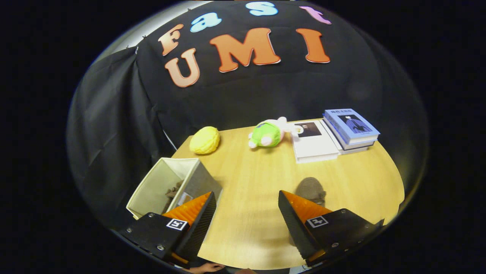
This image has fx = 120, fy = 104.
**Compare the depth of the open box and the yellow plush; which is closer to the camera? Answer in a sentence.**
Between the open box and the yellow plush, the one closer to the camera is the open box.

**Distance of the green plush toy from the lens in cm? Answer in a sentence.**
The green plush toy lies at roughly 44.6 cm from the camera.

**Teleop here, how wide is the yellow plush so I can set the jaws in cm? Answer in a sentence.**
The physical width of the yellow plush comes out to 14.8 cm.

